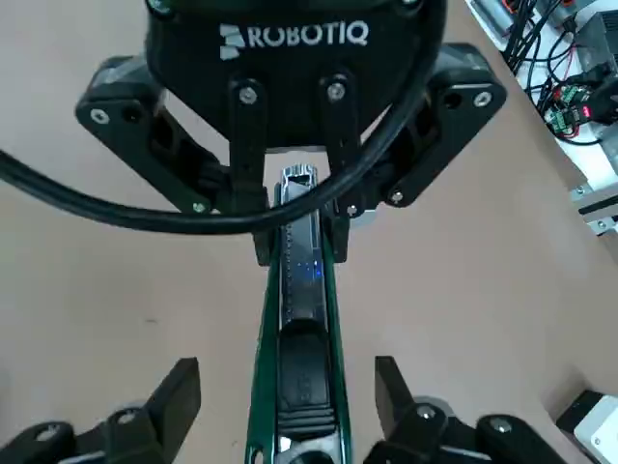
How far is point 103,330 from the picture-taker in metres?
0.54

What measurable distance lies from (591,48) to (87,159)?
0.84 meters

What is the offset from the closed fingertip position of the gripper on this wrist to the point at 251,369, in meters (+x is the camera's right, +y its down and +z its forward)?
(-0.075, 0.138, 0.373)

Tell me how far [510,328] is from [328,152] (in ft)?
1.75

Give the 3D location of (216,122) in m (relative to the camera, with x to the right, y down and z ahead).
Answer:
(-0.029, -0.034, 0.114)

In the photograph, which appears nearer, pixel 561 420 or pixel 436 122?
pixel 436 122

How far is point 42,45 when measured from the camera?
2.102 feet

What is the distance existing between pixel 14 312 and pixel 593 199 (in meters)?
0.86

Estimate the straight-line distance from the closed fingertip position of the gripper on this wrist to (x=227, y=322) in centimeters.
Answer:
41.0

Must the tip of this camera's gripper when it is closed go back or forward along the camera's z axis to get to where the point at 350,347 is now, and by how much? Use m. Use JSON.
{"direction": "forward", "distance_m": 0.377}

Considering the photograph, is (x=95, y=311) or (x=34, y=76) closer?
(x=95, y=311)

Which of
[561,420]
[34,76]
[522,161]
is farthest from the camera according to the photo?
[34,76]

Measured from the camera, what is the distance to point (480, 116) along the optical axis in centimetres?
11.5

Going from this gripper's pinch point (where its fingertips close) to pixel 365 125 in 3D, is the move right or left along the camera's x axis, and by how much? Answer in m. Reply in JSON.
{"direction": "right", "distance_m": 0.025}

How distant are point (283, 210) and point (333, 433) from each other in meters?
0.07

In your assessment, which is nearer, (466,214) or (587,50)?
(466,214)

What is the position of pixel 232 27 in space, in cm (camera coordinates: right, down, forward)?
(-2.0, -5.2, 9.4)

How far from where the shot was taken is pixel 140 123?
0.371 ft

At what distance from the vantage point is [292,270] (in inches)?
5.91

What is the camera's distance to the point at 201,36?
0.312 feet

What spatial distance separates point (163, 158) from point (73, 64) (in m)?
0.67

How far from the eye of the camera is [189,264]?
561 mm

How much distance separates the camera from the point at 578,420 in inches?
19.12

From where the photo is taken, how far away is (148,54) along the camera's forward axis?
0.330 ft

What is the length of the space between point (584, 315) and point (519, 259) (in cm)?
11.8

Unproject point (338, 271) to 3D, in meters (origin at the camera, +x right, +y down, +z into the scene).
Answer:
(0.042, 0.055, 0.555)

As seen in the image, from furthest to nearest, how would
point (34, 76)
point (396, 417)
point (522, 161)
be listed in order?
1. point (34, 76)
2. point (522, 161)
3. point (396, 417)
